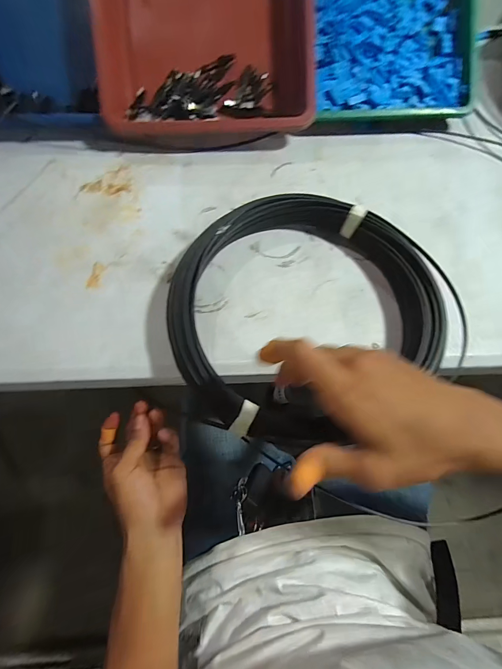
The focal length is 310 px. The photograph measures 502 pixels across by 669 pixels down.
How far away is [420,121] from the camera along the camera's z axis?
437mm

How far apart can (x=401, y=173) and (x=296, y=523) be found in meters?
0.473

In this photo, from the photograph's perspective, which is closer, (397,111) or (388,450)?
(388,450)

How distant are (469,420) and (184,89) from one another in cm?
49.7

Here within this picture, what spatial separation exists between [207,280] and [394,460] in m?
0.260

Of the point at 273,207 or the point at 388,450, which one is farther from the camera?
the point at 273,207

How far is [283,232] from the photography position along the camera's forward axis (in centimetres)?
38.8

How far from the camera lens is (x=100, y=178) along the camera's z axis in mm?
406

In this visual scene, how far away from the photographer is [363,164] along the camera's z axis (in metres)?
0.425

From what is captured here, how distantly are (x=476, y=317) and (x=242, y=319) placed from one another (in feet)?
0.878

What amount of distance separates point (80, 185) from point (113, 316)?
0.627ft

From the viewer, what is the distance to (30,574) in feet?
2.945

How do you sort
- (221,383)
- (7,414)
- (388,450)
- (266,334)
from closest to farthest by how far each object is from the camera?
(388,450) < (221,383) < (266,334) < (7,414)

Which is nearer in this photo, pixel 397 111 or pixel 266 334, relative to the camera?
pixel 266 334

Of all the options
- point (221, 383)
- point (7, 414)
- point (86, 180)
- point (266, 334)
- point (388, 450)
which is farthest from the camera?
point (7, 414)

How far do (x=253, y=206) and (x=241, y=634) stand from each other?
0.443m

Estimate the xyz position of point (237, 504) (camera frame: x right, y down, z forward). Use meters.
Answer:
(-0.017, 0.220, 0.407)

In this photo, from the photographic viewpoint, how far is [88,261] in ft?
1.192

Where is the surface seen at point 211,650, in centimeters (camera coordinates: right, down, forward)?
(-4.0, 32.4, 32.3)

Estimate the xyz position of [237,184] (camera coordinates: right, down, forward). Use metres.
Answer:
(-0.017, -0.197, 0.411)

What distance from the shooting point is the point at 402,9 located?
1.411 feet

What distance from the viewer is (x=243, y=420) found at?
27.7 centimetres

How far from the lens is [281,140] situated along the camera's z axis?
43.6cm
